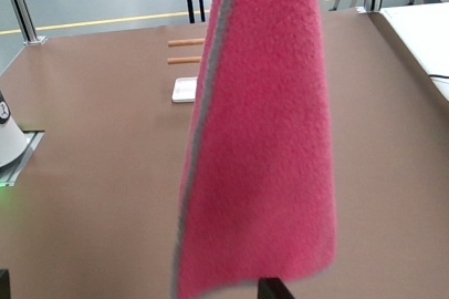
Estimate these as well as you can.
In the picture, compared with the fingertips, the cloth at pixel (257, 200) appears higher.
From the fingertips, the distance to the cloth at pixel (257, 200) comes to 5.5 centimetres.
